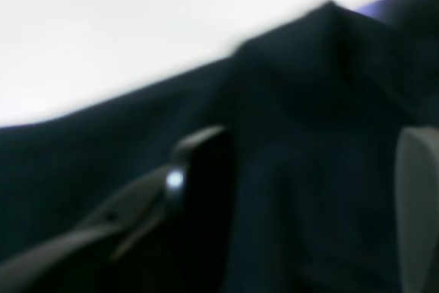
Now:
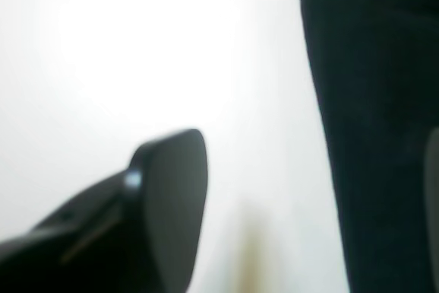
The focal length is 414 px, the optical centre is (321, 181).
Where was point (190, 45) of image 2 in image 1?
out of view
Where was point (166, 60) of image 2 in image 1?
out of view
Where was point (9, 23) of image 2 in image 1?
out of view
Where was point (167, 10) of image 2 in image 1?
out of view
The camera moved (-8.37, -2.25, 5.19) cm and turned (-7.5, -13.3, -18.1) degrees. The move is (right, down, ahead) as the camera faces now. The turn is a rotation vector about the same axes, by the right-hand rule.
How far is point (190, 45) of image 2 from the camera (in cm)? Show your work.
Same point in image 1: out of view, so can't triangulate
Estimated depth: about 15.6 cm
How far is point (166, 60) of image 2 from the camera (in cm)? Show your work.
Same point in image 1: out of view, so can't triangulate
Estimated depth: about 15.4 cm
